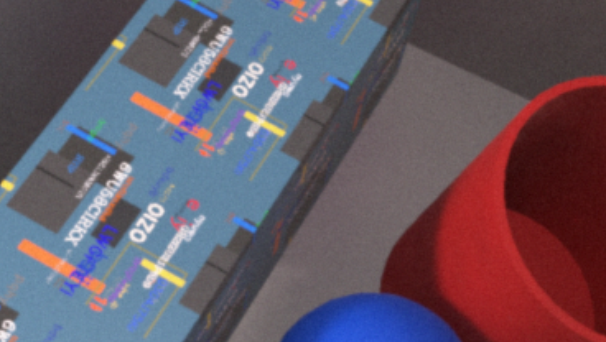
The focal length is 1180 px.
The spot at pixel (274,181) is less than 20 in from camera, true?
yes
The box near (147,216) is less than 20 in from camera, true?
yes
The mug near (595,240) is less than 7 in from camera, true?
no
